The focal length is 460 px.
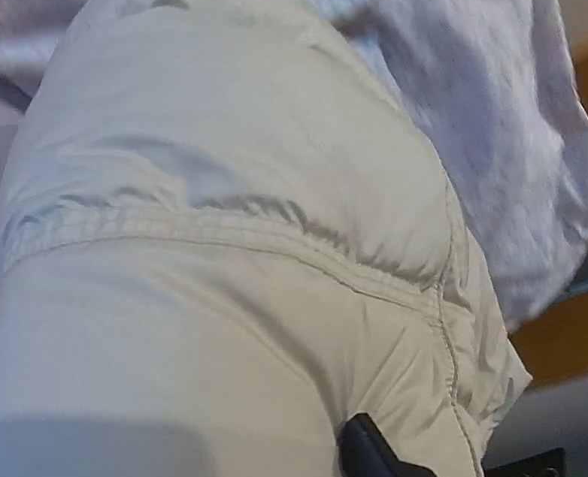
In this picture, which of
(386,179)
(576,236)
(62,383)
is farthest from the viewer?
(576,236)

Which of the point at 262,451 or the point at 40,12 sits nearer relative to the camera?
the point at 262,451

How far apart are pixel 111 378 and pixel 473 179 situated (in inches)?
14.01

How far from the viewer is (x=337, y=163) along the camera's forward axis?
0.118 meters

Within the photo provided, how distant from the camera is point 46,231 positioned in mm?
85

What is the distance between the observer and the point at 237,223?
97mm

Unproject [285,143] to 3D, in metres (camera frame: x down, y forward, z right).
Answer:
(-0.023, 0.110, -0.002)

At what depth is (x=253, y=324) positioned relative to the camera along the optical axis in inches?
3.58

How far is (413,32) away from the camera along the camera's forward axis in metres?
0.297

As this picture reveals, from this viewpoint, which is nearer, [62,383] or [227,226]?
[62,383]

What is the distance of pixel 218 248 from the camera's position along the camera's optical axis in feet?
0.302

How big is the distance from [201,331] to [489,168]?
34.2cm

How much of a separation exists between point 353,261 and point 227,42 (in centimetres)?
7.0

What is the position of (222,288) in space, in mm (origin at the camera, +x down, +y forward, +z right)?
(10, 89, -14)

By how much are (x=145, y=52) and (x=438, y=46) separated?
0.255 metres

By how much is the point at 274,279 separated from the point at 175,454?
4.1 centimetres

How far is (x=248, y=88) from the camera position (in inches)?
4.52

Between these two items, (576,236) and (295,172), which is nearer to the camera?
(295,172)

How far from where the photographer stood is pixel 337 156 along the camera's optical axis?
119mm

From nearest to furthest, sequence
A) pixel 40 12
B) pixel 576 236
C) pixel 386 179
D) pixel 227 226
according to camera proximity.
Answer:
pixel 227 226
pixel 386 179
pixel 40 12
pixel 576 236

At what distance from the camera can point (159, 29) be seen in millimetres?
120

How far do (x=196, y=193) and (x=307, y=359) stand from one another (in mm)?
42

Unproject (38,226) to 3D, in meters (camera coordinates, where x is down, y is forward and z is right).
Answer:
(-0.004, 0.086, -0.053)
